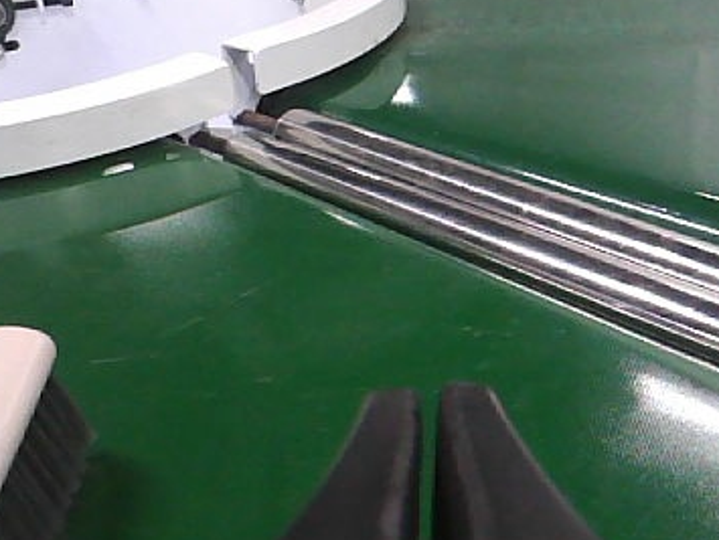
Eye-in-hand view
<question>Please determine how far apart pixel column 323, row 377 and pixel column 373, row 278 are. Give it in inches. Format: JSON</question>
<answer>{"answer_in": 3.1}</answer>
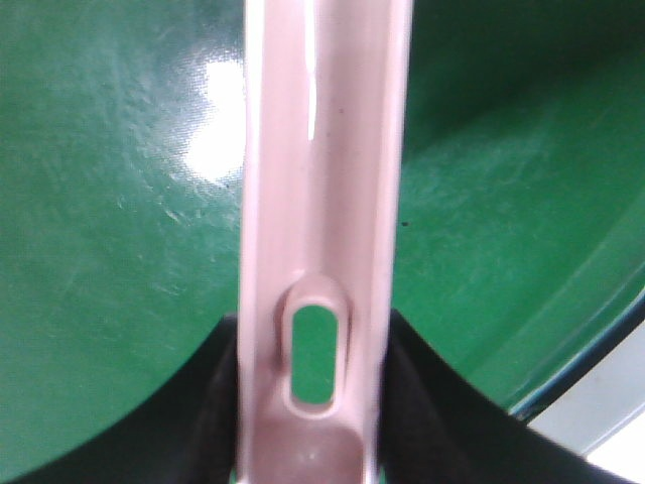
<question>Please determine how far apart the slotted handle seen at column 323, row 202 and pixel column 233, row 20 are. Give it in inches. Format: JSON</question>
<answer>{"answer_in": 3.6}</answer>
